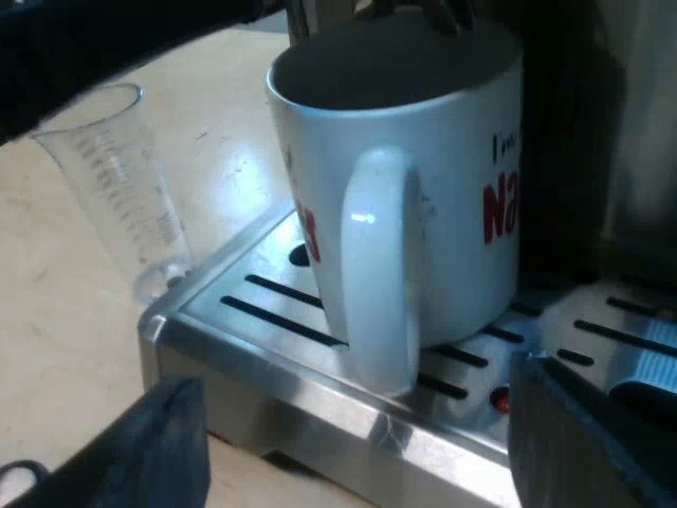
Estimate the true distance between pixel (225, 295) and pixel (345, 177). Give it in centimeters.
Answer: approx 10.7 centimeters
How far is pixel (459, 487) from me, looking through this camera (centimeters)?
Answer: Close to 19.7 centimeters.
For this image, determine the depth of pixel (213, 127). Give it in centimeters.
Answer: The camera is 54.2 centimeters from pixel (213, 127).
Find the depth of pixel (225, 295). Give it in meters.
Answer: Roughly 0.276 meters.
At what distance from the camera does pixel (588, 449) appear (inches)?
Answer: The camera is 3.6 inches from pixel (588, 449).
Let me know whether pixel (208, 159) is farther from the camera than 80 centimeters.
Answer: No
